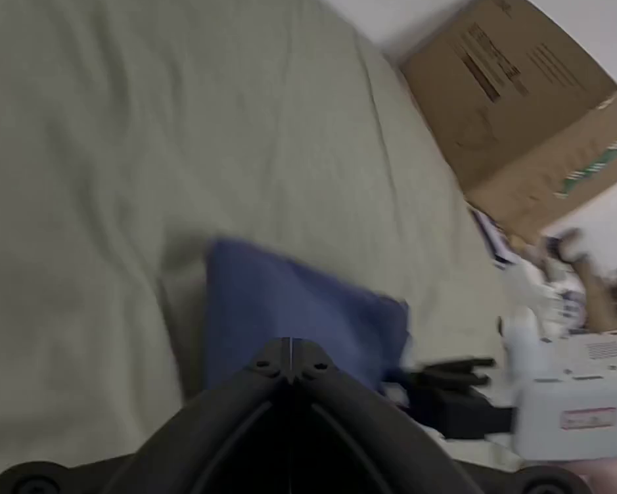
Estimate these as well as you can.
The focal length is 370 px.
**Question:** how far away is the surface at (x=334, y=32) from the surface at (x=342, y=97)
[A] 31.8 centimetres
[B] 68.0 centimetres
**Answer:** A

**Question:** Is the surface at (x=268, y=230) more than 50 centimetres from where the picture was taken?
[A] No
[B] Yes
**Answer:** A

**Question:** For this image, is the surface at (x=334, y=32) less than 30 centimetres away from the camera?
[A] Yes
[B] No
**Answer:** B

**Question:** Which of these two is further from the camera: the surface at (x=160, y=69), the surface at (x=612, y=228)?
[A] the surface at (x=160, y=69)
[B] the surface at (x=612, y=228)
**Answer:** B

